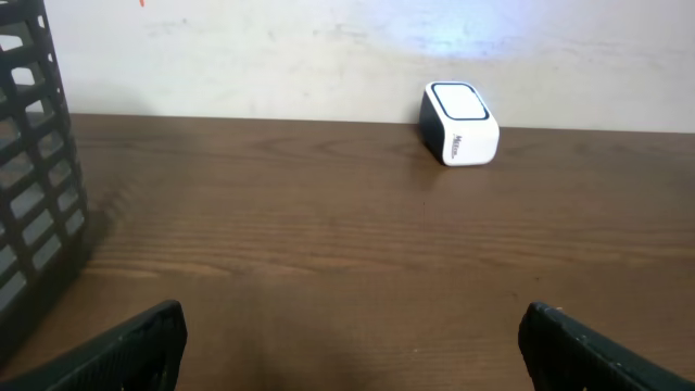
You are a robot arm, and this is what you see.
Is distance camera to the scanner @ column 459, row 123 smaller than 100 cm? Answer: Yes
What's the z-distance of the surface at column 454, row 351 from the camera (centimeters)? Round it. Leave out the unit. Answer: 27
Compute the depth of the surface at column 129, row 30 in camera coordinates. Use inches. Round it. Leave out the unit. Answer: 20
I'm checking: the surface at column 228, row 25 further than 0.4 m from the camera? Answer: Yes
